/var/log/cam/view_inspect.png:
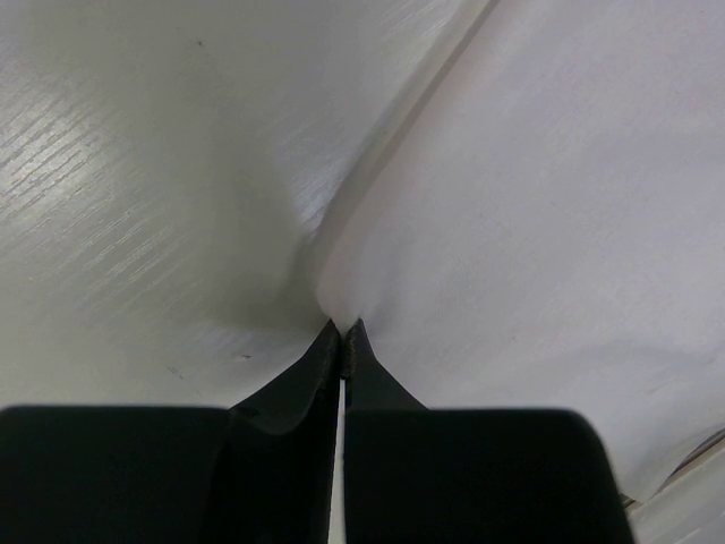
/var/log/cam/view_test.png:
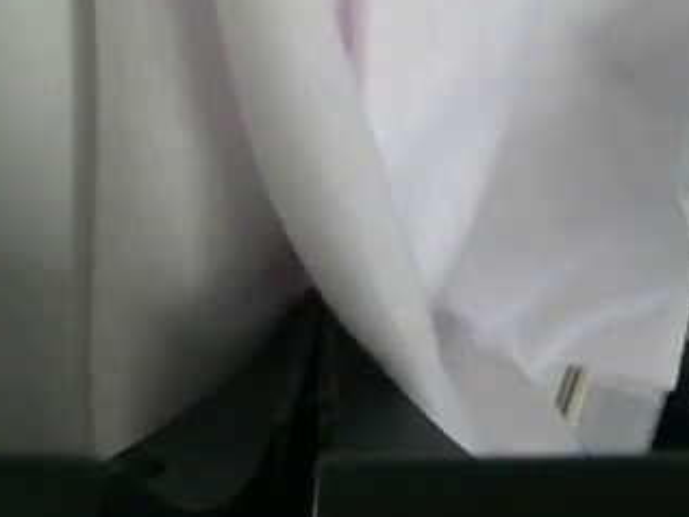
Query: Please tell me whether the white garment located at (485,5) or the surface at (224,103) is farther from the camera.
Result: the white garment located at (485,5)
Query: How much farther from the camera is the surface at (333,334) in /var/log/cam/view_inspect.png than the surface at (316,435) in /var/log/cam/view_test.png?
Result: 1.6 inches
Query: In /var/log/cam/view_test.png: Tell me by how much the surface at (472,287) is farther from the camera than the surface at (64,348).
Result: 4.6 inches
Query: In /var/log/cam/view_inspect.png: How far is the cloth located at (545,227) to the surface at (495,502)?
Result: 5.5 inches
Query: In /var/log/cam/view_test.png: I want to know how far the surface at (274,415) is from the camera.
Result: 3.6 inches
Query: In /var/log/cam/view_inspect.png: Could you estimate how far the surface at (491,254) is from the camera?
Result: 6.0 inches
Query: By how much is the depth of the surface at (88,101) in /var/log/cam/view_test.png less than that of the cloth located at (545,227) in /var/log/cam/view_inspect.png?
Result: 2.1 inches
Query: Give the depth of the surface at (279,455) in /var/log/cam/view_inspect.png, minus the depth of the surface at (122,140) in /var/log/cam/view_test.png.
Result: -2.4 inches
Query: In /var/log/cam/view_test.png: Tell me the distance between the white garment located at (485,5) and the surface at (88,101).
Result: 4.5 inches
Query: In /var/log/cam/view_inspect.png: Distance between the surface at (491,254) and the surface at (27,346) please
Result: 5.6 inches
